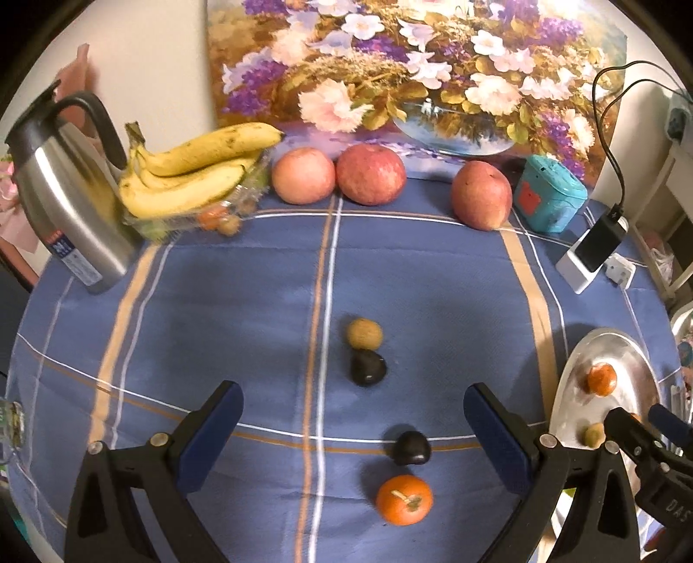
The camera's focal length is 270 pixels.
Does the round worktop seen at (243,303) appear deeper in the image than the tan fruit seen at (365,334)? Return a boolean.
true
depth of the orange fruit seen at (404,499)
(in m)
0.126 m
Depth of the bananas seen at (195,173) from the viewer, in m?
0.240 m
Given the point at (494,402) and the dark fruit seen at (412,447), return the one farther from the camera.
the dark fruit seen at (412,447)
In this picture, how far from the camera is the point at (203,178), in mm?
221 mm
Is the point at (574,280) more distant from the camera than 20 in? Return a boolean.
false
